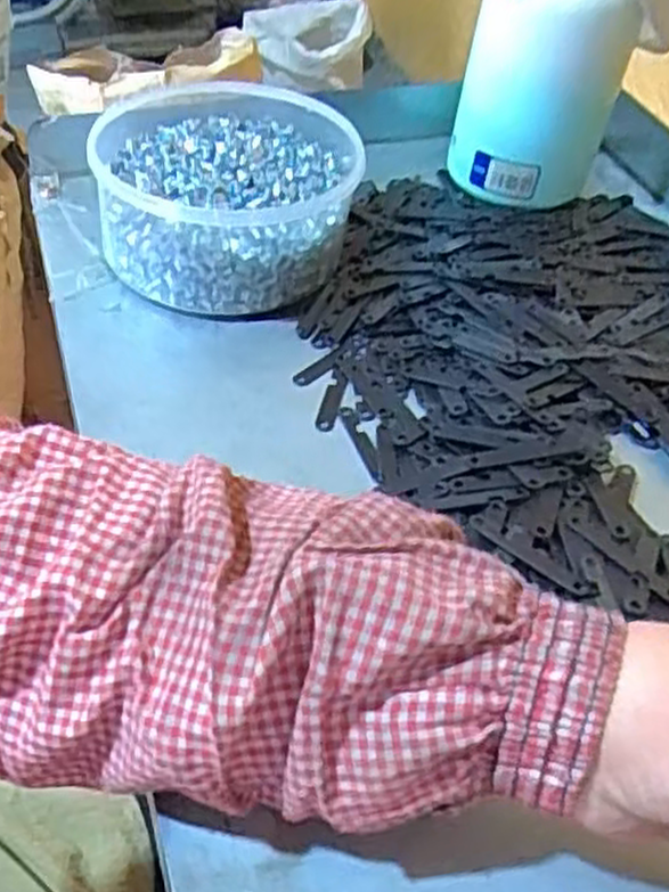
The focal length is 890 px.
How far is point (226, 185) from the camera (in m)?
0.487
